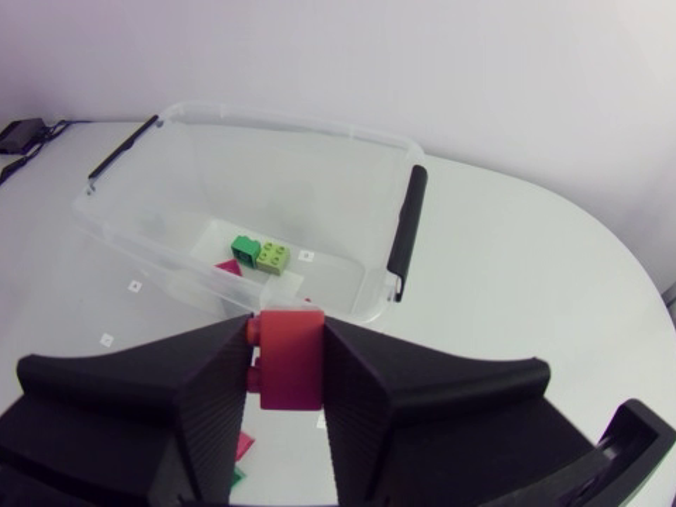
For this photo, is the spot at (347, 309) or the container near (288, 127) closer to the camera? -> The container near (288, 127) is nearer.
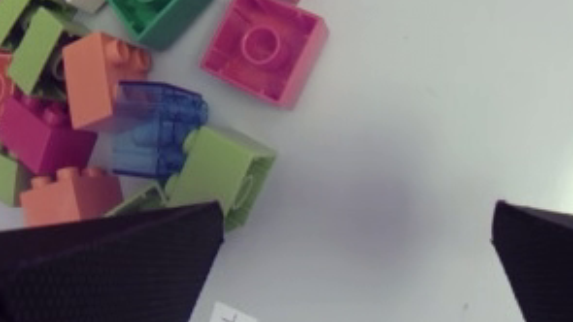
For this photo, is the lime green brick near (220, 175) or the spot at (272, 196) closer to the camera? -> The lime green brick near (220, 175) is nearer.
